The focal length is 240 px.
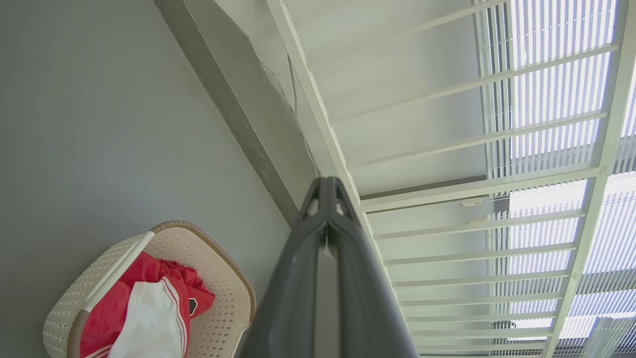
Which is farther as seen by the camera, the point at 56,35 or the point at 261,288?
the point at 261,288

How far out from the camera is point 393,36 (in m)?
0.636

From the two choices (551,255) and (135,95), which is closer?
(135,95)

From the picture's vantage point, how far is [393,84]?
0.925 meters

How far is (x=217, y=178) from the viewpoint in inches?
25.86

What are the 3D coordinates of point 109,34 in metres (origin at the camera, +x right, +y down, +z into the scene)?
(-0.412, -0.271, 0.458)

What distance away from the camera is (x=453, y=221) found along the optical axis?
1071 millimetres

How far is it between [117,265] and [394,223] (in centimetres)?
115.6

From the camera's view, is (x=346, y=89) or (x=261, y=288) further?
(x=346, y=89)

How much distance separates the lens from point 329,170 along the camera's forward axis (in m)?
1.148

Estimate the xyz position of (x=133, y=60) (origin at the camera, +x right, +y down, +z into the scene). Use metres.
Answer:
(-0.388, -0.233, 0.497)

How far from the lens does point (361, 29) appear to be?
2.757 feet

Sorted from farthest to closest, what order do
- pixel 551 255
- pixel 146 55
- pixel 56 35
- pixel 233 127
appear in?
pixel 551 255, pixel 233 127, pixel 146 55, pixel 56 35

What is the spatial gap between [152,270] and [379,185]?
910mm

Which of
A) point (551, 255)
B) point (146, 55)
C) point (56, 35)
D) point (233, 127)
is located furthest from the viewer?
point (551, 255)

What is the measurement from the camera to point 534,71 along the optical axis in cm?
67.7

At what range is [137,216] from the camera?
446 mm

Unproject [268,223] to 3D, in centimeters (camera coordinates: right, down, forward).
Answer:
(-16.3, 18.0, 82.3)

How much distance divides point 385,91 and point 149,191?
2.757ft

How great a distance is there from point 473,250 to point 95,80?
4.618 feet

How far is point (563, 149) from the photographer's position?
81.1cm

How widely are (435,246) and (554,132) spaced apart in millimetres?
637

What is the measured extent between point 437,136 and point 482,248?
56.5cm
